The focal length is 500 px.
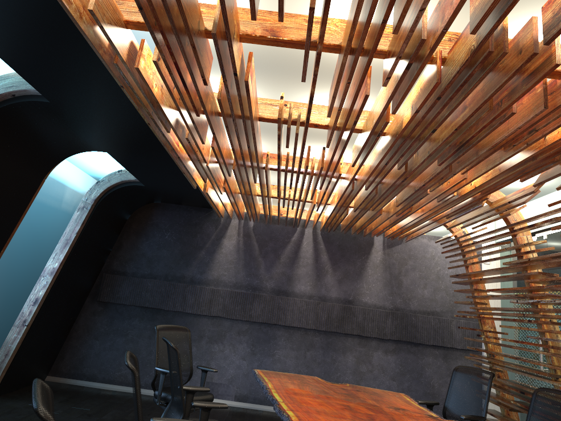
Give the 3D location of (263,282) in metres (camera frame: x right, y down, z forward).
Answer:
(-0.29, 1.20, 8.84)

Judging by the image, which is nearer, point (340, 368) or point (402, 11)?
point (402, 11)

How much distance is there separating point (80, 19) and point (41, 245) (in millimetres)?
6839

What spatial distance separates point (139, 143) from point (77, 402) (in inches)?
163

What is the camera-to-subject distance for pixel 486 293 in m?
7.19

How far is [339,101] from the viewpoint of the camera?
330cm

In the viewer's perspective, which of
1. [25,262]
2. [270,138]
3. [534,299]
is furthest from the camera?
[25,262]

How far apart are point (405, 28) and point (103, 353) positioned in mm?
7873

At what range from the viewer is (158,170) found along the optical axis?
636cm

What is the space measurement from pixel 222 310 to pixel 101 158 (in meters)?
3.27

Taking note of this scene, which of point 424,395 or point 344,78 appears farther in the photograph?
point 424,395

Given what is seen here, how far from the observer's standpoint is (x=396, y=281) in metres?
8.85

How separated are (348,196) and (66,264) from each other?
4.21 meters

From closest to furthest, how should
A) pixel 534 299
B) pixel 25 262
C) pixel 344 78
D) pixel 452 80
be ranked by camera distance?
pixel 452 80, pixel 344 78, pixel 534 299, pixel 25 262

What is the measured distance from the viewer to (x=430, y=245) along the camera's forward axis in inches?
353

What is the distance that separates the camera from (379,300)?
8794 mm

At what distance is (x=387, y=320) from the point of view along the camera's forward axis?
28.6ft

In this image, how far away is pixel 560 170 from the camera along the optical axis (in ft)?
13.2

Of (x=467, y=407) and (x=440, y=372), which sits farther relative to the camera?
(x=440, y=372)

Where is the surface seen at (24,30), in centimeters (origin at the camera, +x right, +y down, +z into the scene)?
(-159, -111, 299)

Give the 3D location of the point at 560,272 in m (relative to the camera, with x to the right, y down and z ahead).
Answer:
(3.77, 0.82, 6.91)

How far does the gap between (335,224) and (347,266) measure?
0.88 metres

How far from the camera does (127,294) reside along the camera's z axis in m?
8.77
